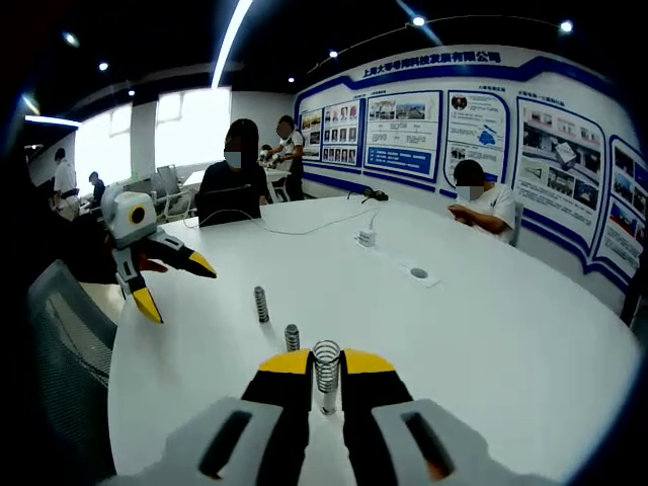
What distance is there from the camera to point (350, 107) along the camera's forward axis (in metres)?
2.699

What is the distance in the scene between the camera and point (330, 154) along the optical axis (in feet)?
11.246

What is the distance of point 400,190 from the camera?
2.422 metres

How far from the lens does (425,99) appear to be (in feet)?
5.602

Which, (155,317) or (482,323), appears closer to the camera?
(155,317)

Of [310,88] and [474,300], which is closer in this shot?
[474,300]

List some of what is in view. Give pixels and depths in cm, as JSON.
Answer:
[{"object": "table", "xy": [435, 344], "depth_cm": 25.2}, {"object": "spring", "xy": [325, 366], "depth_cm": 11.4}]

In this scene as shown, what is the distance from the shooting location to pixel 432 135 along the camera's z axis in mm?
1812

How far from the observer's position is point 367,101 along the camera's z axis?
240.5cm

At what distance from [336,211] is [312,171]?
11.665 feet

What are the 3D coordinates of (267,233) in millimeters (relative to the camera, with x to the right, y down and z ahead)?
(-171, -49, 595)

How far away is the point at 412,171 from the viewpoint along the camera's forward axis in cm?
218.3

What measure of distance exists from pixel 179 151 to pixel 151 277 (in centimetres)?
433.0

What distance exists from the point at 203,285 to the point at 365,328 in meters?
0.302

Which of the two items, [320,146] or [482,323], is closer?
[482,323]

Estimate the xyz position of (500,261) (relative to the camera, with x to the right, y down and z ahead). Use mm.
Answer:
(534, 34, 496)

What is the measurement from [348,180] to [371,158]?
0.612 m

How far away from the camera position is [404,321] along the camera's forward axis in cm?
29.9
